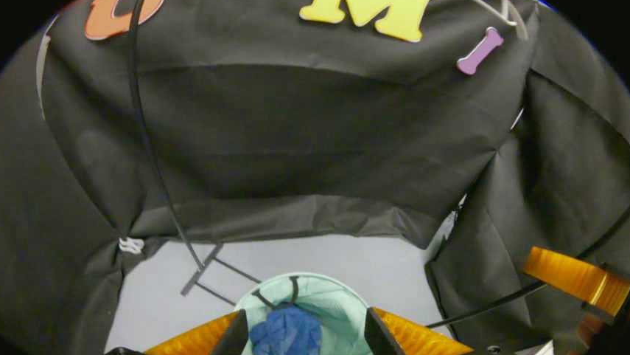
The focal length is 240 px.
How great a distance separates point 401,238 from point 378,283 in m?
0.353

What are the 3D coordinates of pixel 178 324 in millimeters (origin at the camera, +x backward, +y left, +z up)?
(-652, 561, -646)

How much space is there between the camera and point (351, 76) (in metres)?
0.581

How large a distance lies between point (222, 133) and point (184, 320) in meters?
0.832

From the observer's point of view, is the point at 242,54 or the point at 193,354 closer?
the point at 193,354

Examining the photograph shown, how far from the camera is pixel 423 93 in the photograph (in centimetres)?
61.6

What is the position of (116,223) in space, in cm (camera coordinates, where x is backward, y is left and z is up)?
(-73.2, 86.5, -17.9)

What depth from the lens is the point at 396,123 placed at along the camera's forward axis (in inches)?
27.58

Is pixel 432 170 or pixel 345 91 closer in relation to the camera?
pixel 345 91

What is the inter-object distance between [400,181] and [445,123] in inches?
13.02

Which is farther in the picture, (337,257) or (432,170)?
(337,257)

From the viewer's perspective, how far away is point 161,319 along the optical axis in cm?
64.5

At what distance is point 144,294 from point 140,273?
0.126 m

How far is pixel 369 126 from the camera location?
0.705 metres

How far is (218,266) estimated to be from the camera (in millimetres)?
944

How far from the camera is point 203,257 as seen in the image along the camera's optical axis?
964 mm

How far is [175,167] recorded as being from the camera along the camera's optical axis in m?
0.701

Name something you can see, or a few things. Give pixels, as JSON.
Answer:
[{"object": "laundry hamper", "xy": [348, 311]}]
